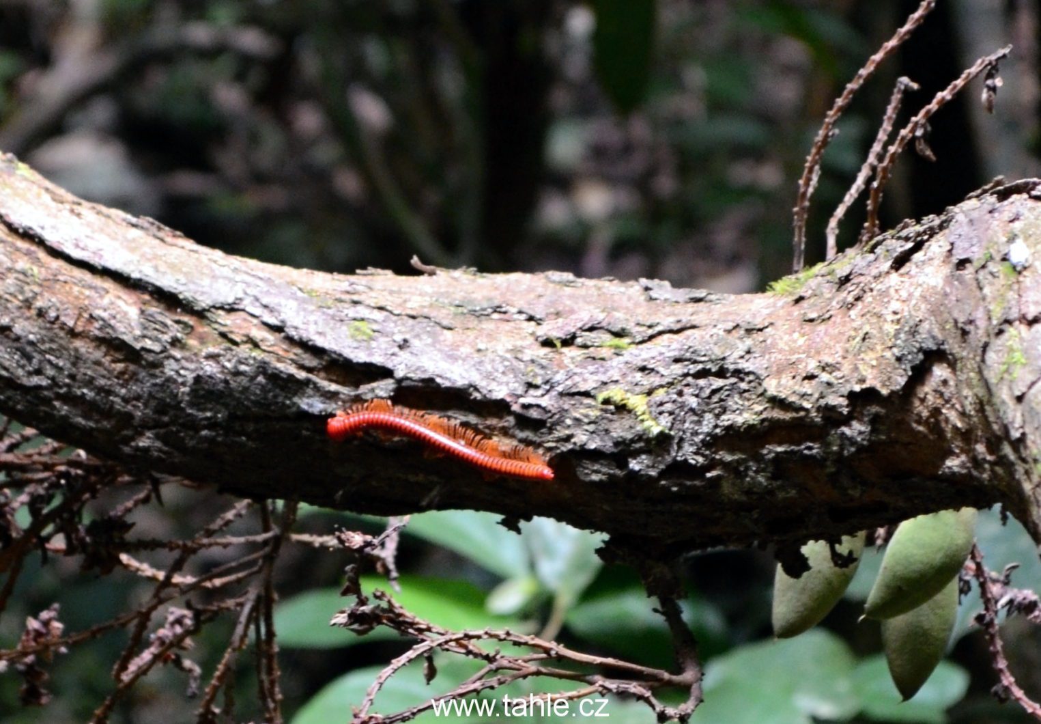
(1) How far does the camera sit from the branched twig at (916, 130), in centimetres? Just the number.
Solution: 45.3
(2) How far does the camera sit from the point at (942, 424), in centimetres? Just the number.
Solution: 38.0
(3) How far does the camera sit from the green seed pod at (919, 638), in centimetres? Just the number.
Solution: 44.4
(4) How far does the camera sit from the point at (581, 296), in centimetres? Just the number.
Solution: 45.4
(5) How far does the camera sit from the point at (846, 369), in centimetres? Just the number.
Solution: 39.5
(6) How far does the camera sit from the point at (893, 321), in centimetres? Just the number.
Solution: 39.1
